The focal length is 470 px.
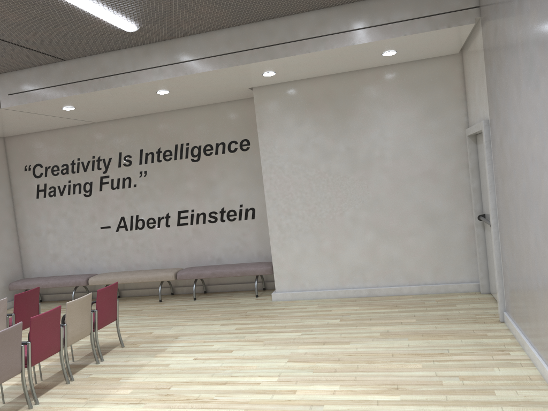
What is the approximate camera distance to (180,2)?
5.12m

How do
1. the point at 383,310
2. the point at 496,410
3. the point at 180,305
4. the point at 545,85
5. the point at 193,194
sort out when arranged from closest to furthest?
the point at 545,85, the point at 496,410, the point at 383,310, the point at 180,305, the point at 193,194

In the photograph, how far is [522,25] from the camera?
384 cm

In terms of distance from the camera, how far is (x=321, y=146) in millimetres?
7490

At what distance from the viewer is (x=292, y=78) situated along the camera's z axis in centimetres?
732

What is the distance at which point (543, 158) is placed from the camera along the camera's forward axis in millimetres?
3627

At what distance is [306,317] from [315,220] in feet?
5.33

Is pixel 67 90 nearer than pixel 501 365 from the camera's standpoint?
No

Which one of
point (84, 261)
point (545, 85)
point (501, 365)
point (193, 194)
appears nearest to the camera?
point (545, 85)

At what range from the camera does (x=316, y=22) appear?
230 inches

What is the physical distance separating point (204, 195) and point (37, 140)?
381 cm

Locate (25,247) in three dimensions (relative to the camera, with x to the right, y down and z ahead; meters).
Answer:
(-5.25, 0.88, 10.04)

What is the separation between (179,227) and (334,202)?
10.7ft

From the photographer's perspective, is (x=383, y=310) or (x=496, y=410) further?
(x=383, y=310)

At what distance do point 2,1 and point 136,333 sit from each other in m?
4.50

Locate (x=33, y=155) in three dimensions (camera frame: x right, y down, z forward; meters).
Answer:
(-4.96, -1.03, 9.81)

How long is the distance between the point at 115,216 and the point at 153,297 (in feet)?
5.88

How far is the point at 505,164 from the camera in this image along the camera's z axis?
4897 mm

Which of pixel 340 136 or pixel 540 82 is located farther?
pixel 340 136

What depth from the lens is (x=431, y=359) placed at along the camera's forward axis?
4801mm

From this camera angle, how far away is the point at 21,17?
199 inches

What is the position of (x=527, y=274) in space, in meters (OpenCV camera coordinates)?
(2.37, 0.64, 4.44)

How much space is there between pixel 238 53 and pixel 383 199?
10.1 ft
